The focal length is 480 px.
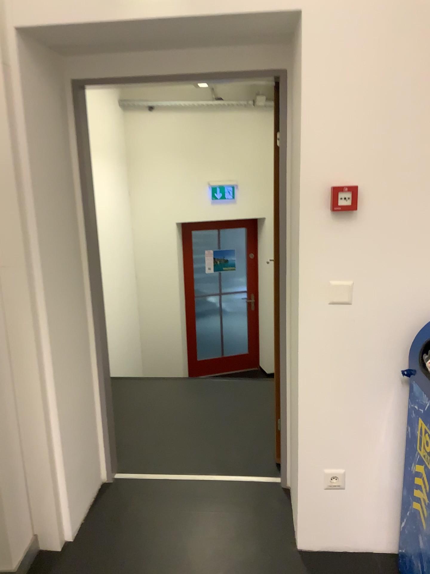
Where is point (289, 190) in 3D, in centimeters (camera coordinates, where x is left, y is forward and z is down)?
(-33, 212, -40)

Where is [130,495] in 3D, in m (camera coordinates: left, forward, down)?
(0.43, 2.42, 1.09)

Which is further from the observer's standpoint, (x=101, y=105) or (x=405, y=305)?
(x=101, y=105)

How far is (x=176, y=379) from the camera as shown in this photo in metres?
4.10

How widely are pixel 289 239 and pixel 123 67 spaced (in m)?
1.05

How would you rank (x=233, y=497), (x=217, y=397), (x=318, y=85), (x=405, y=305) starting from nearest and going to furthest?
(x=318, y=85)
(x=405, y=305)
(x=233, y=497)
(x=217, y=397)

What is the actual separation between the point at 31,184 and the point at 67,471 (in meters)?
1.24

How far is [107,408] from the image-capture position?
2.58 meters

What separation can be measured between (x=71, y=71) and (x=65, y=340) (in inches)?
46.3

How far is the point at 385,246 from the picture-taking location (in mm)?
1741

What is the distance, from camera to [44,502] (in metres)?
2.04

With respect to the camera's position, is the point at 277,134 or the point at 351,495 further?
the point at 277,134

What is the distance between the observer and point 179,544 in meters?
2.09

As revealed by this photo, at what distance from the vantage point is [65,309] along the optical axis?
6.86 ft

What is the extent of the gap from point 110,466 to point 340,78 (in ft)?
7.10

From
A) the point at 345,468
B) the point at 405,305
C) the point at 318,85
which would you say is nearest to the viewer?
the point at 318,85

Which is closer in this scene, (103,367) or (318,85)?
(318,85)

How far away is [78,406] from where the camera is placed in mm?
2236

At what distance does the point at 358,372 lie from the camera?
1854 millimetres

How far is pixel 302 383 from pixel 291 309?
1.32 ft

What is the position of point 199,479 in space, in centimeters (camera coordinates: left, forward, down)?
(8, 253, 105)

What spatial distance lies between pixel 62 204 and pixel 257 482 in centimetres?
169

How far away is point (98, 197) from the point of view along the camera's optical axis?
16.0 feet
